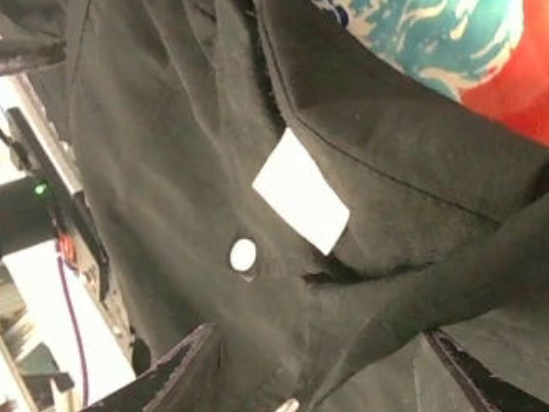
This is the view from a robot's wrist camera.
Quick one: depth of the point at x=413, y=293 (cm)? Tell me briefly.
That's 12.9 cm.
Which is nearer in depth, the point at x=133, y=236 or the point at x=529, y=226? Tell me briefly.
That would be the point at x=529, y=226.
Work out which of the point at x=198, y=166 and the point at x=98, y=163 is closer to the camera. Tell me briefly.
The point at x=198, y=166 is closer.
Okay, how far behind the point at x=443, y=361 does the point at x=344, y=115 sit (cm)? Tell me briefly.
Approximately 3.0 cm.
